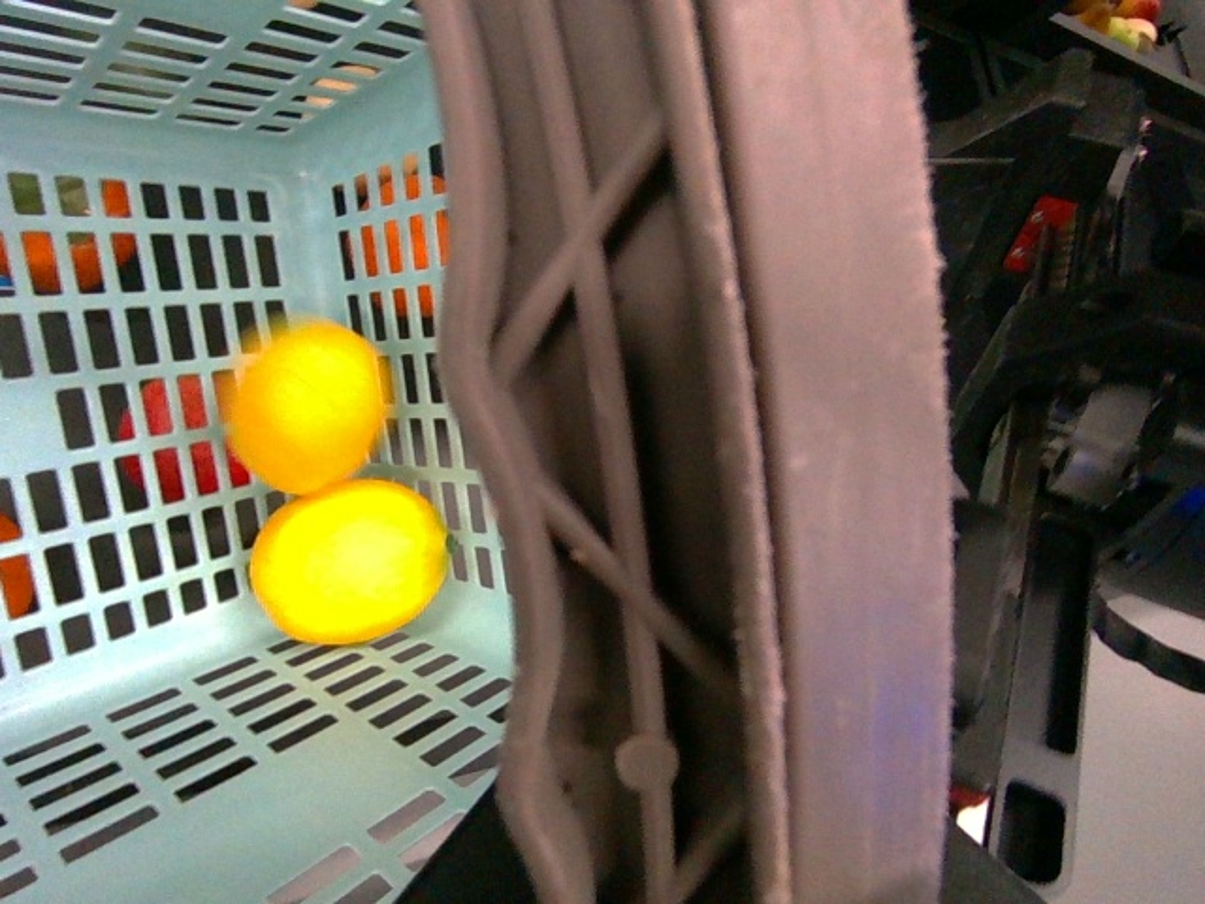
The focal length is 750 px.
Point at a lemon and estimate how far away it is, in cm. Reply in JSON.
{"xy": [349, 560], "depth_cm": 28.3}
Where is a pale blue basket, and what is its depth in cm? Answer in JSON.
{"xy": [194, 754], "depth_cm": 25.2}
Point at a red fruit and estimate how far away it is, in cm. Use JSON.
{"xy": [157, 409], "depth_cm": 28.6}
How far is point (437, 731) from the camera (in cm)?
25.8
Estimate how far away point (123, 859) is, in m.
0.212
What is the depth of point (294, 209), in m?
0.307
